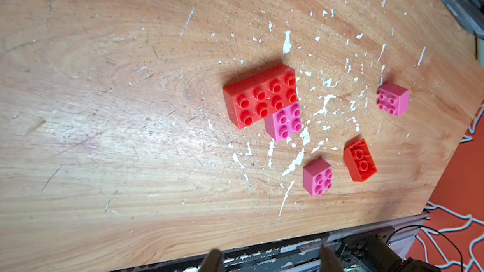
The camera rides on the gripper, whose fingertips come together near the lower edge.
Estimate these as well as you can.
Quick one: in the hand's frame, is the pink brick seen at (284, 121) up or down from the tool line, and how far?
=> down 28 mm
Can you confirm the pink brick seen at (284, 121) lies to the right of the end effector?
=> yep
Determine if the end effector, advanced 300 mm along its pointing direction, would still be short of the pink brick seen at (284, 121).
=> nope
